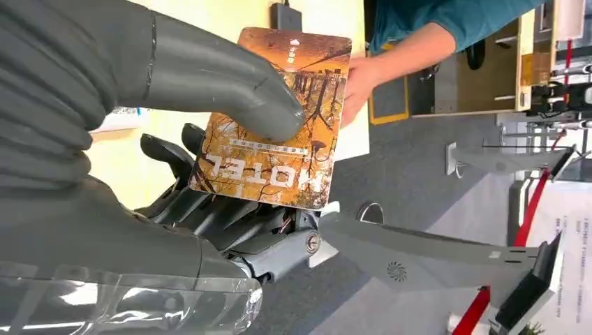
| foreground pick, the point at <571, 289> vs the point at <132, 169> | point at <132, 169> |
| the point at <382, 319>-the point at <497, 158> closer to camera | point at <382, 319> |
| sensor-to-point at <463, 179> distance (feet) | 13 |
